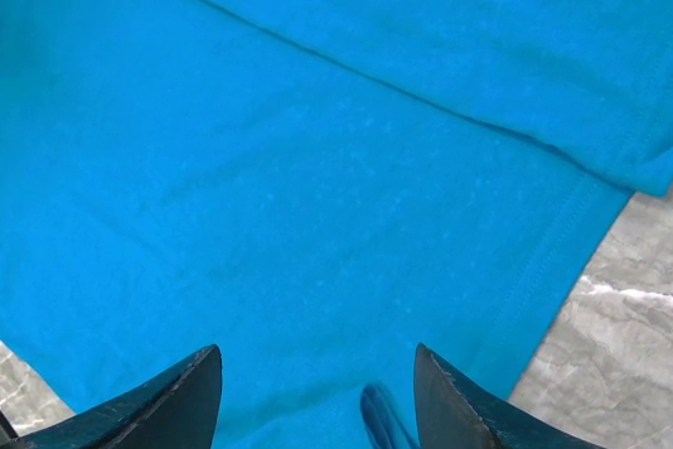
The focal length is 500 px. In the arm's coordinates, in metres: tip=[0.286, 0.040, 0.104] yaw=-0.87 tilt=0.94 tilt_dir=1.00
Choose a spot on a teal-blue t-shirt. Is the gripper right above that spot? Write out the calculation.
Teal-blue t-shirt: at (315, 187)
Where the gripper would land: (397, 339)
Offset right in the picture ≈ -0.043 m
Offset up in the picture ≈ 0.075 m
Picture right, in the arm's axes = (cos(yaw), sin(yaw)) = (cos(-0.87), sin(-0.87)) = (0.645, -0.764)
Picture up, in the arm's axes = (-sin(yaw), cos(yaw)) = (0.764, 0.645)
Move = offset right × picture right + offset up × picture up = -0.043 × (0.645, -0.764) + 0.075 × (0.764, 0.645) = (0.030, 0.081) m
New position = tip + move = (0.286, 0.040) + (0.030, 0.081) = (0.316, 0.121) m
Length of the move = √(0.030² + 0.081²) = 0.086 m
Lined up (within 0.02 m)? 0.086 ≥ 0.02, so no
